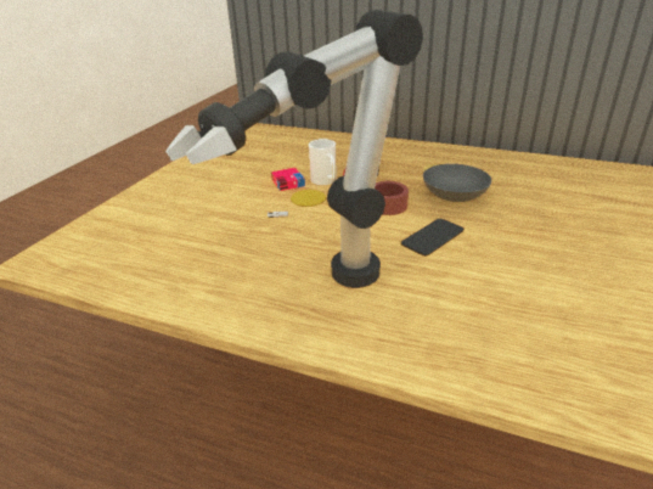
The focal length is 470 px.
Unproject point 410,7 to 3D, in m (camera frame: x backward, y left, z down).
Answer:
(-1.428, -0.259, -0.728)

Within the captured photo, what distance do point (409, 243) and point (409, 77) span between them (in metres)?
0.74

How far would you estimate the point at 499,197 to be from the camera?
1.24 m

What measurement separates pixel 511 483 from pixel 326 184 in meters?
0.97

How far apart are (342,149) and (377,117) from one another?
78.0 centimetres

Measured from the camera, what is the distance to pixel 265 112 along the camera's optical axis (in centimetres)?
72.1

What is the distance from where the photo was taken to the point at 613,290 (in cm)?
91.1

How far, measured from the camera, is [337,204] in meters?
0.88

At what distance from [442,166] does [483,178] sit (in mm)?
117

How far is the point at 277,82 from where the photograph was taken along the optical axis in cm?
72.1

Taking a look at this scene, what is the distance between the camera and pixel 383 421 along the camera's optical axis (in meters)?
1.50

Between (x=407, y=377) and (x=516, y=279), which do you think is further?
(x=516, y=279)

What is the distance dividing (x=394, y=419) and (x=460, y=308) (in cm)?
75.5

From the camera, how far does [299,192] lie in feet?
4.25

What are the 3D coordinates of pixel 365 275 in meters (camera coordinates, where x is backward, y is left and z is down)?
(-0.925, -0.076, 0.060)

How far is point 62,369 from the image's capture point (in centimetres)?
173.0

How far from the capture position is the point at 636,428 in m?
0.66

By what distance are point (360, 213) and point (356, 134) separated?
0.14m

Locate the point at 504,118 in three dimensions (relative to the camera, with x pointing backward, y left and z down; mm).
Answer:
(-1495, -570, -404)
